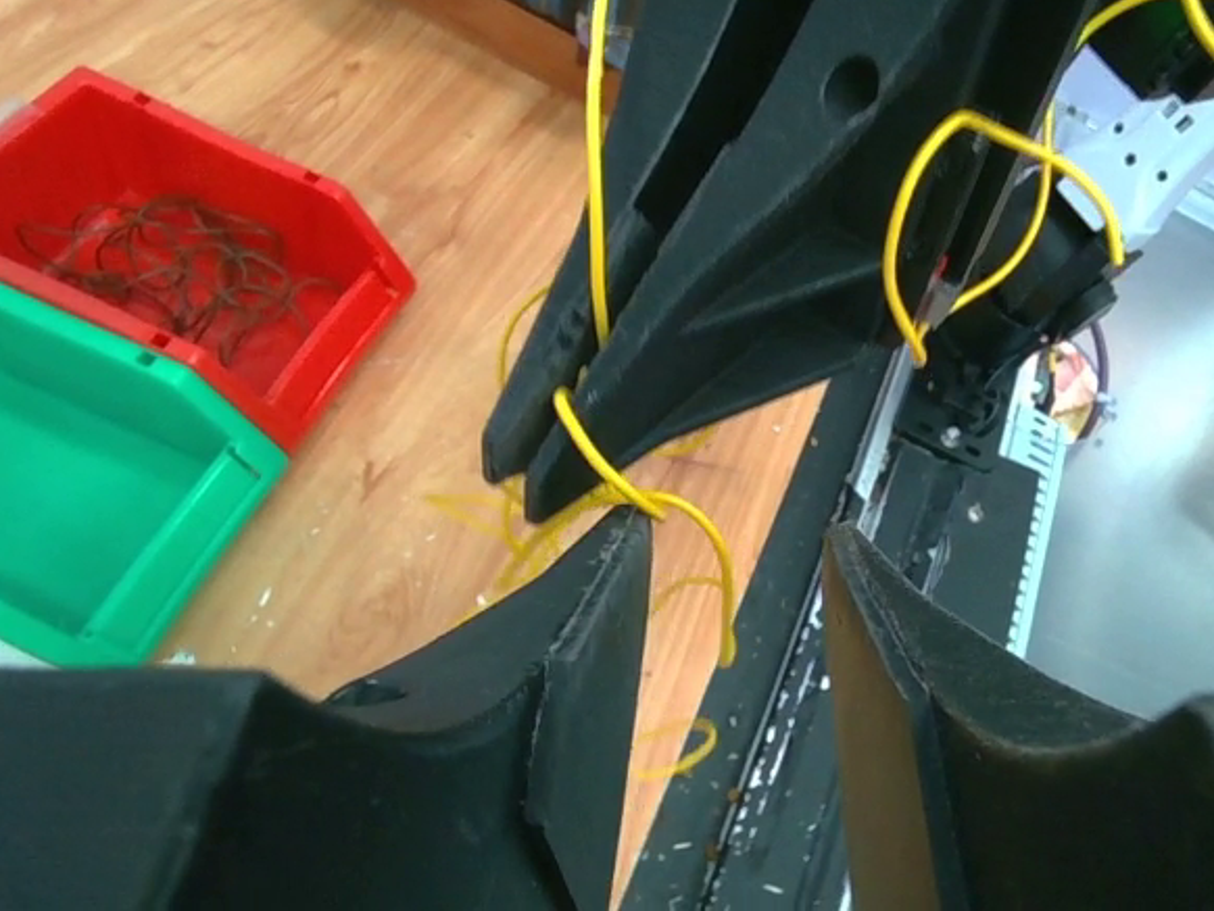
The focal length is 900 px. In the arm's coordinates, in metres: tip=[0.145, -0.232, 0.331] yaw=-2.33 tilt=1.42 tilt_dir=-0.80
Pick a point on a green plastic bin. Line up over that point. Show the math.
Green plastic bin: pixel (55, 474)
Where the gripper would land: (556, 800)
Offset right in the image ≈ -0.251 m
Offset up in the image ≈ 0.125 m
Image right, in the arm's axes = (cos(yaw), sin(yaw)) = (cos(-2.33), sin(-2.33)) = (-0.688, -0.725)
Image up, in the arm's axes = (-sin(yaw), cos(yaw)) = (0.725, -0.688)
Move = offset right × image right + offset up × image up = -0.251 × (-0.688, -0.725) + 0.125 × (0.725, -0.688) = (0.263, 0.096) m
Goal = tip + move = (0.145, -0.232) + (0.263, 0.096) = (0.408, -0.136) m
Length of the move = √(0.263² + 0.096²) = 0.280 m
Lined up to begin with (within 0.02 m)? 0.280 ≥ 0.02, so no
